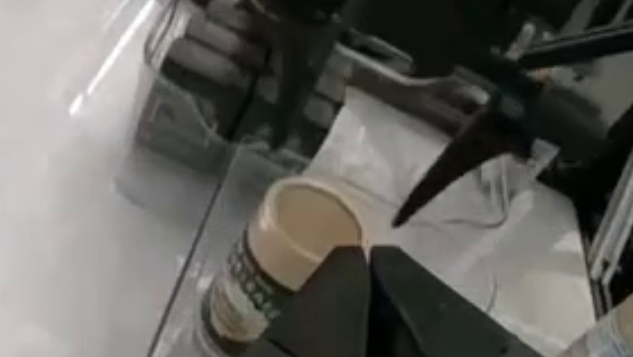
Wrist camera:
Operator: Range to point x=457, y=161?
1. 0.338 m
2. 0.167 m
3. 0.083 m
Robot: 1.
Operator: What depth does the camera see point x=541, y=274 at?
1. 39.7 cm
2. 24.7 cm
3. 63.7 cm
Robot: 3.
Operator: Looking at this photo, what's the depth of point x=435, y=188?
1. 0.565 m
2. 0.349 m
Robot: 2.
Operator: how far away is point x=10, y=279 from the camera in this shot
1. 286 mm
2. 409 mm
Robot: 2.
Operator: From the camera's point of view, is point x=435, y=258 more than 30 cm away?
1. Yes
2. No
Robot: 1.
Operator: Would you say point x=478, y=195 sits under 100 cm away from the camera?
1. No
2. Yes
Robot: 2.
